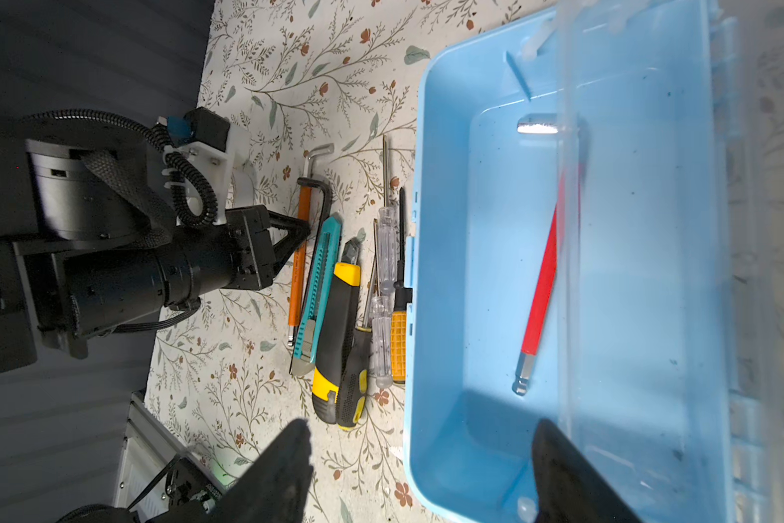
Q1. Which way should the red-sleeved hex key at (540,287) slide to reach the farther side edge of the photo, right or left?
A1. left

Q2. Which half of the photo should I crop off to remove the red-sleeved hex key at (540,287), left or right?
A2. right

